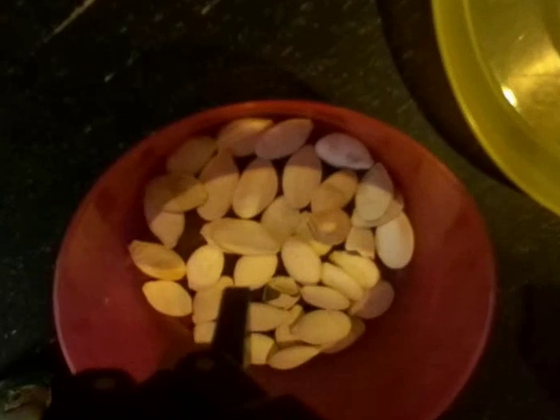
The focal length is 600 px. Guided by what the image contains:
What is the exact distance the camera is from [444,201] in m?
0.182

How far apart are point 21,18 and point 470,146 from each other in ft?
0.460

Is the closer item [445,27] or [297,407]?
[297,407]

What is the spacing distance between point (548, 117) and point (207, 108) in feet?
0.353

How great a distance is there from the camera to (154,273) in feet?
0.639

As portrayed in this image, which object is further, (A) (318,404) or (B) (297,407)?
(A) (318,404)

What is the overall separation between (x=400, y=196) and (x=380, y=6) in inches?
2.27

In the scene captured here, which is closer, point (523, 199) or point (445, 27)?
point (445, 27)

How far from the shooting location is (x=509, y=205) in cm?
20.6

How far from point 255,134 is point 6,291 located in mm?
102

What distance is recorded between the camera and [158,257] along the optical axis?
194mm

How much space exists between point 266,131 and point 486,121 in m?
0.066

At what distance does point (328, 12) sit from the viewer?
17.6 centimetres

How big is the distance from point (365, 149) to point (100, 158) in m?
0.082

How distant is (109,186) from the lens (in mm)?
175

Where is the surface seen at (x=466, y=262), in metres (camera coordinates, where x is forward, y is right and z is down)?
(0.183, 0.057, 0.016)

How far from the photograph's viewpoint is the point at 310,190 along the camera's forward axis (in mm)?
190

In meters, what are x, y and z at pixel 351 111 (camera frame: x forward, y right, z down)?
(0.171, 0.020, -0.028)

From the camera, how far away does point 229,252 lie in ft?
0.644

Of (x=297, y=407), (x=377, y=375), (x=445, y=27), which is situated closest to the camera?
(x=297, y=407)

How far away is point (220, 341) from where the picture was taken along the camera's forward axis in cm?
12.9

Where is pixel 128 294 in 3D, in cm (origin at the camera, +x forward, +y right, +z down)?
(19.3, -4.9, 2.8)

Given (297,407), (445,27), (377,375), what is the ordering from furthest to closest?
1. (377,375)
2. (445,27)
3. (297,407)
